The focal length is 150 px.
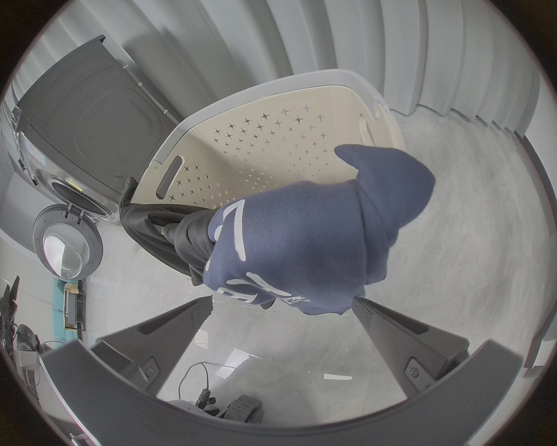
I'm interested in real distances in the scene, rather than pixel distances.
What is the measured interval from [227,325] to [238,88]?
0.92 metres

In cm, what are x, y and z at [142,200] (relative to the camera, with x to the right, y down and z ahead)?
(-25.5, -4.1, 22.1)

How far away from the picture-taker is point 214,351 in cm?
38.4

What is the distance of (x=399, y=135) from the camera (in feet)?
0.26

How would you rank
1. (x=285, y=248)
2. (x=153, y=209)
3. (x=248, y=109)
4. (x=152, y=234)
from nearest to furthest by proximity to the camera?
(x=285, y=248), (x=152, y=234), (x=153, y=209), (x=248, y=109)

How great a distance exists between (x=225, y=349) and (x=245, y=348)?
8.2 cm

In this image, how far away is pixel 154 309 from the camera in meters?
0.54

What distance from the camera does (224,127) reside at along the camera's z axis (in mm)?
285

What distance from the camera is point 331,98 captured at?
0.19m

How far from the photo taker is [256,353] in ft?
1.15

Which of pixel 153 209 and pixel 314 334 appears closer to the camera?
pixel 153 209

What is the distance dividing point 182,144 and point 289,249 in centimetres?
36.8

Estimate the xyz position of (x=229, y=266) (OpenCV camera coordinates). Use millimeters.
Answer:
(-28, 25, 80)

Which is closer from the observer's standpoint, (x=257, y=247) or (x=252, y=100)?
(x=257, y=247)

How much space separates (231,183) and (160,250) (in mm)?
286

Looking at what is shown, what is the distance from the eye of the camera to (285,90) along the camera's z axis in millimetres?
199

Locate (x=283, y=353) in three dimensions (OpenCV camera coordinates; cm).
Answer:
(1.2, 35.7, 33.1)

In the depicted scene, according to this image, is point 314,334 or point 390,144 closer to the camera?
point 390,144

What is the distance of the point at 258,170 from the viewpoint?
0.41 m

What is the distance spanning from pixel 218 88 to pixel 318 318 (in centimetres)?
88.5

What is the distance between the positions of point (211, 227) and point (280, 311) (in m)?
0.37

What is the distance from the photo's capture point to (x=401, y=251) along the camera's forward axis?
1.102 feet

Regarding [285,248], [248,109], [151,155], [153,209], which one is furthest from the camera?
[151,155]
